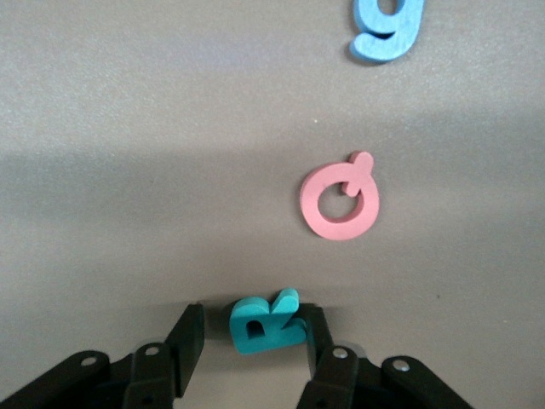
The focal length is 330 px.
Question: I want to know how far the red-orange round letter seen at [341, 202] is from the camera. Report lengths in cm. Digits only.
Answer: 14.3

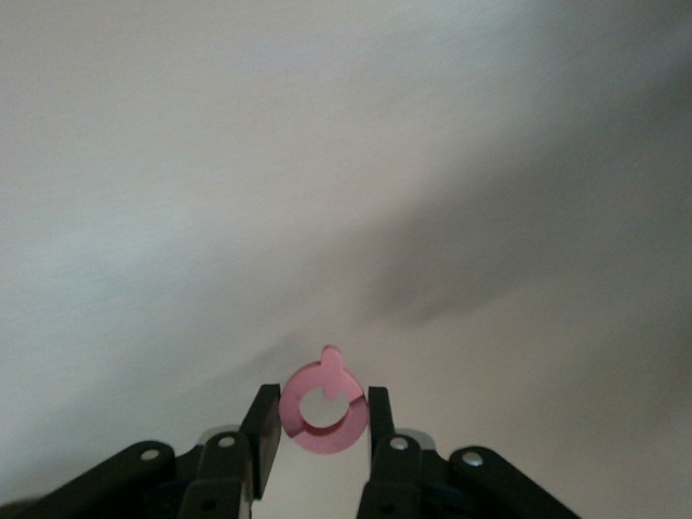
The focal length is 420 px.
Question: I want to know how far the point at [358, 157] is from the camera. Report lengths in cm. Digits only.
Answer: 19.9

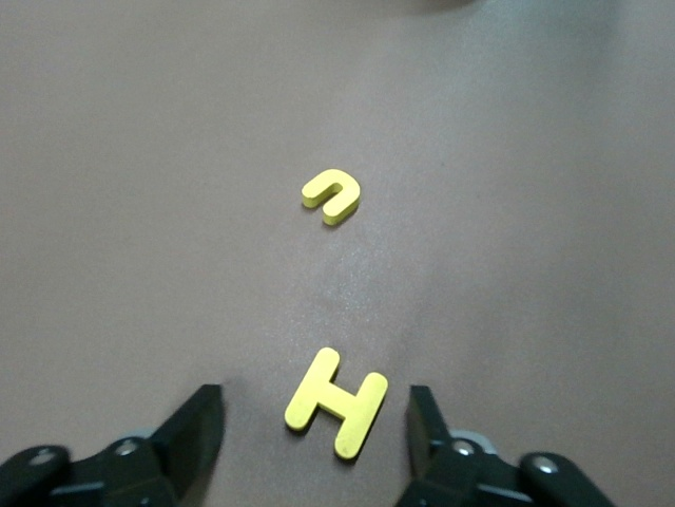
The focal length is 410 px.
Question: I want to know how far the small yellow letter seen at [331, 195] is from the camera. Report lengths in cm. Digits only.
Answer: 20.6

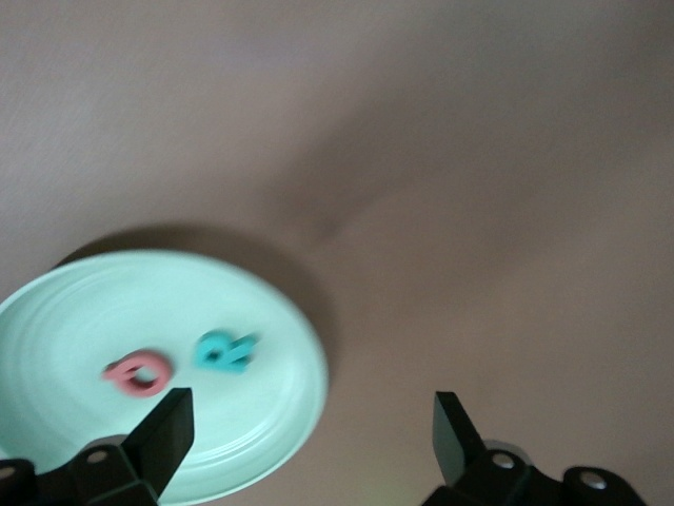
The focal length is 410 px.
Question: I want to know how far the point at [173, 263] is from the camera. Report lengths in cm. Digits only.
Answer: 22.7

